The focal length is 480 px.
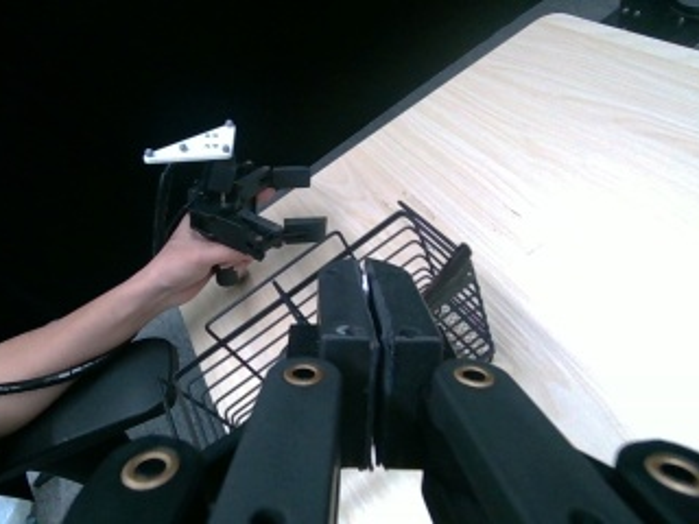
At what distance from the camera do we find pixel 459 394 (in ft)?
0.22

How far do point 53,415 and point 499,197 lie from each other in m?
0.50

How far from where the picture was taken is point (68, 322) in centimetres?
44.4

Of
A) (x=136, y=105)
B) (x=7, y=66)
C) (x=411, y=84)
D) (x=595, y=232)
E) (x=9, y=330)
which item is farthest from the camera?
(x=411, y=84)

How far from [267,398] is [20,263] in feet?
4.28

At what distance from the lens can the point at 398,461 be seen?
0.08 meters

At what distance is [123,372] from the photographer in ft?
1.50

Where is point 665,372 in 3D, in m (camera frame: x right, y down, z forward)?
(0.218, 0.077, 0.346)

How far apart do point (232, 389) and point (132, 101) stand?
2.756 ft

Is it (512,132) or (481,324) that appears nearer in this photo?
(481,324)

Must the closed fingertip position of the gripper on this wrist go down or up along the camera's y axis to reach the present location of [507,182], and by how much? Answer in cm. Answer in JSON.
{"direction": "up", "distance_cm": 8.7}

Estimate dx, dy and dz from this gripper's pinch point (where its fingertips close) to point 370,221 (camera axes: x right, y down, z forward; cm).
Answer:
(2.2, -5.1, 41.5)

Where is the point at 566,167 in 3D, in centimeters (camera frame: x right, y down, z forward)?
(21.1, -9.3, 48.0)

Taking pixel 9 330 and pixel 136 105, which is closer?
pixel 136 105

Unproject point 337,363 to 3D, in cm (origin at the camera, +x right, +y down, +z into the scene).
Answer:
(-0.2, 1.7, 7.8)

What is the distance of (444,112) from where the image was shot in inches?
23.37

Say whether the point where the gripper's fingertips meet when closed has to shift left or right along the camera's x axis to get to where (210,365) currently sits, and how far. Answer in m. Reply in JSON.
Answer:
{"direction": "left", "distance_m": 0.143}

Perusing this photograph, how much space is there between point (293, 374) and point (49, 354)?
0.47 metres

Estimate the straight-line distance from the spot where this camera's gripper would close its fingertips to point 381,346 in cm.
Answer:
3.3

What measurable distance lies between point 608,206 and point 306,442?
1.488 ft

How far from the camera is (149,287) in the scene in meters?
0.44

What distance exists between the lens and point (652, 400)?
33.8 cm

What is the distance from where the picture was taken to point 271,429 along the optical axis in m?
0.06

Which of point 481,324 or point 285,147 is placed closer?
point 481,324

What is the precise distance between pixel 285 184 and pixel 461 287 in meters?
0.28

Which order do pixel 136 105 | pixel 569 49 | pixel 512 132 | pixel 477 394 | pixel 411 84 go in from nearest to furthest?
pixel 477 394
pixel 512 132
pixel 569 49
pixel 136 105
pixel 411 84

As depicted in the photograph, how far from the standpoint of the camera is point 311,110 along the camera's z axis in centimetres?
127.5
